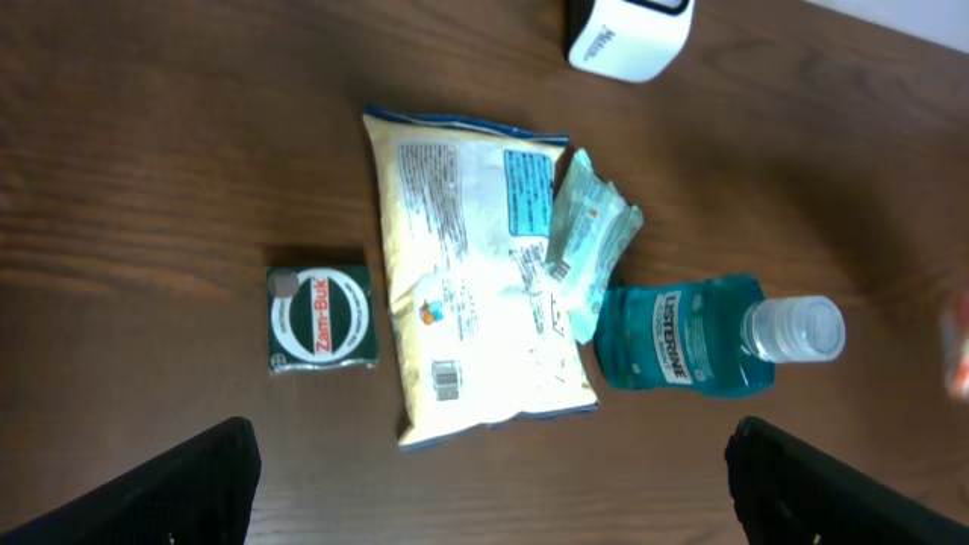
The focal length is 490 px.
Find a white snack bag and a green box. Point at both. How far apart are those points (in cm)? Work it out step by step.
White snack bag: pixel (471, 288), depth ≈ 30.6 cm
Green box: pixel (320, 320), depth ≈ 29.1 cm
Difference in the image plane ≈ 9.1 cm
Depth difference = 30.6 − 29.1 = 1.5 cm
Straight-line distance = √(difference in the image plane² + depth difference²) = √(9.1² + 1.5²) = 9.2 cm
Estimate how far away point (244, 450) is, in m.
0.09
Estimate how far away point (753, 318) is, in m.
0.26
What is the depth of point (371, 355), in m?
0.30
